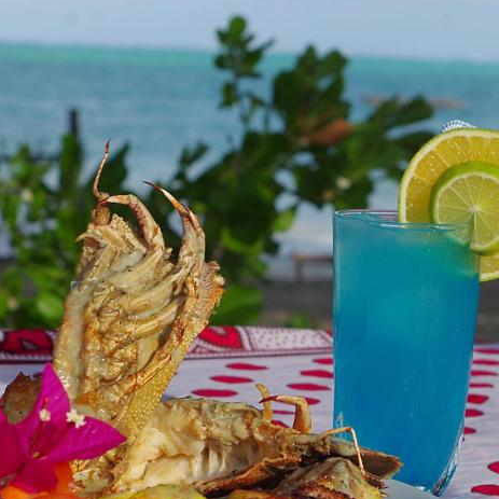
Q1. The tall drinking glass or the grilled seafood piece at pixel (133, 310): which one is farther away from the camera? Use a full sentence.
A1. Between the tall drinking glass and the grilled seafood piece at pixel (133, 310), the object deeper in the scene is the tall drinking glass.

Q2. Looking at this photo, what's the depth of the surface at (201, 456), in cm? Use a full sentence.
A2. Along the camera's viewing axis, the surface at (201, 456) is 81.5 centimeters out.

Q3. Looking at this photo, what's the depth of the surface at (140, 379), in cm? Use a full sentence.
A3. From where the picture was taken, the surface at (140, 379) is about 78.5 centimeters away.

